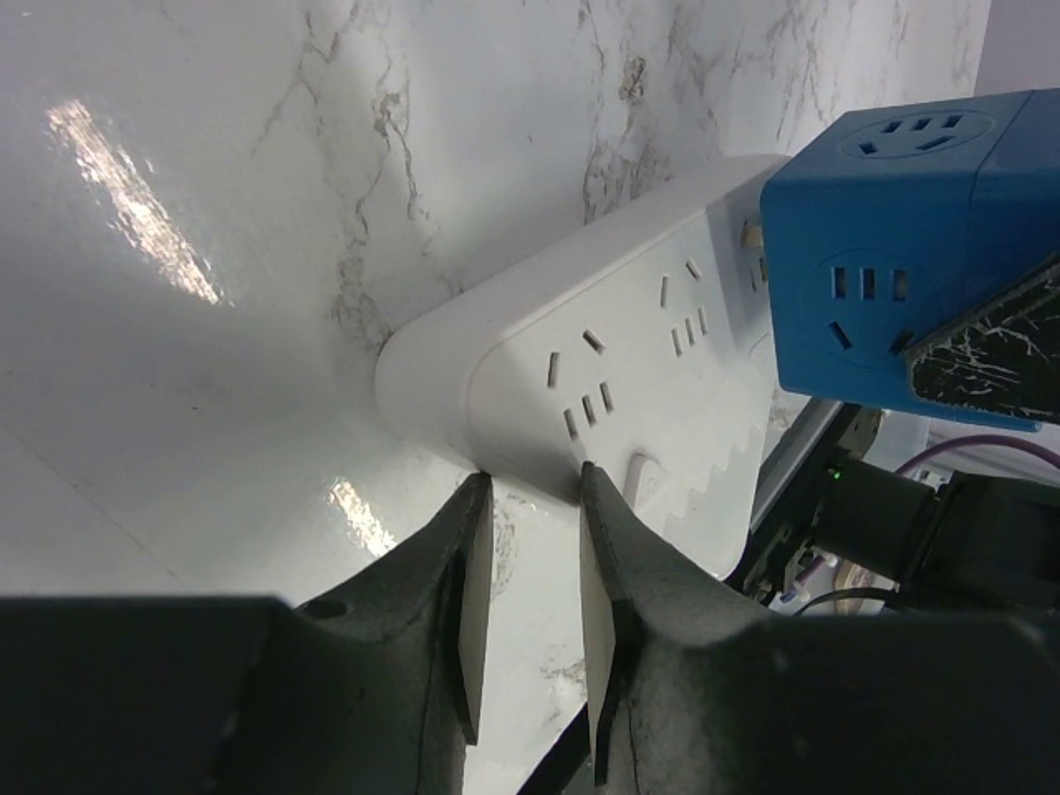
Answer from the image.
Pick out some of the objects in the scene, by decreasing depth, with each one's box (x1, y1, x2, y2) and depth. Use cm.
1. white power strip: [376, 156, 783, 576], 15.6 cm
2. blue power strip cube: [762, 89, 1060, 429], 13.3 cm

